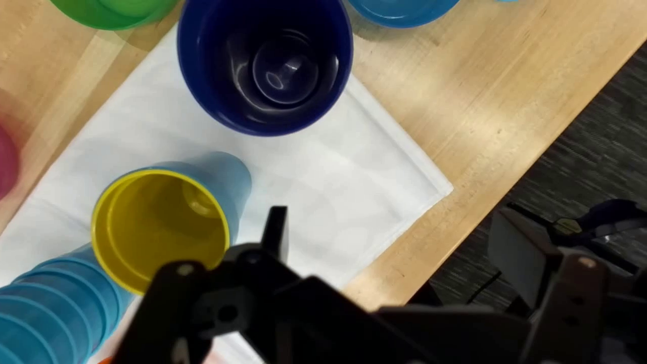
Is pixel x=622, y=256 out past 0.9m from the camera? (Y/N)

N

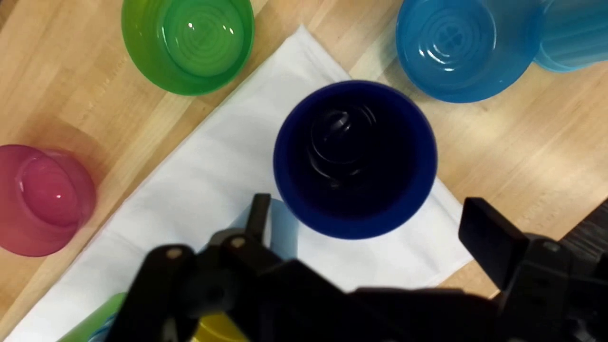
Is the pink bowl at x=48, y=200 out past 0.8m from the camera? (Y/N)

N

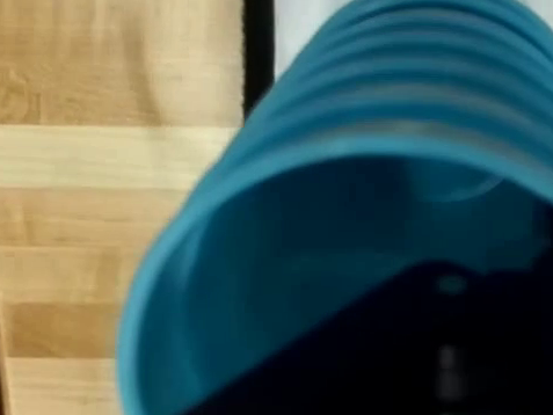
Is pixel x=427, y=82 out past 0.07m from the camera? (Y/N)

Y

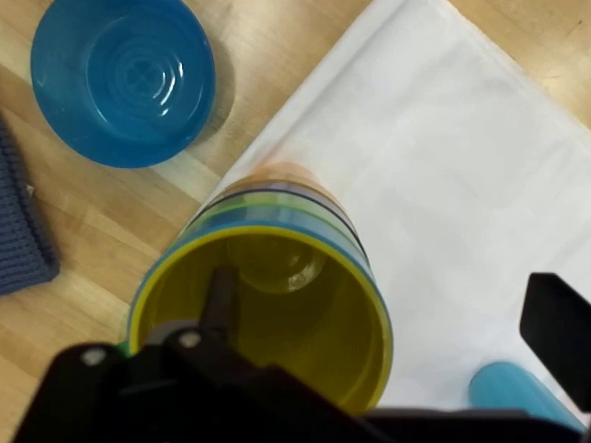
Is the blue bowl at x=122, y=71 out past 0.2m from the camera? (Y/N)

Y

